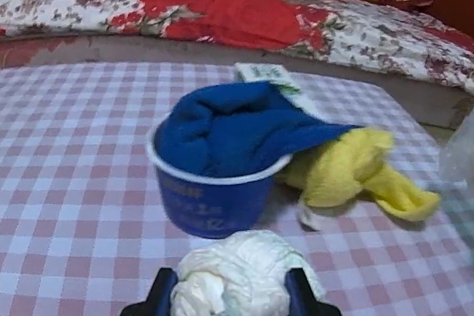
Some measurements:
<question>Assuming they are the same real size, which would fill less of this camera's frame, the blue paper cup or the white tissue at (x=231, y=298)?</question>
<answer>the blue paper cup</answer>
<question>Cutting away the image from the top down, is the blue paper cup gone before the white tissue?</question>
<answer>yes</answer>
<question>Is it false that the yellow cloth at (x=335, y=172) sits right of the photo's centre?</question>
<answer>no</answer>
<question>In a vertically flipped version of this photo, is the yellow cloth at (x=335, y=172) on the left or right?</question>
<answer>right</answer>
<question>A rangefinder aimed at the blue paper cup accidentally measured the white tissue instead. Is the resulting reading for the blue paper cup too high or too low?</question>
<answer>too low</answer>
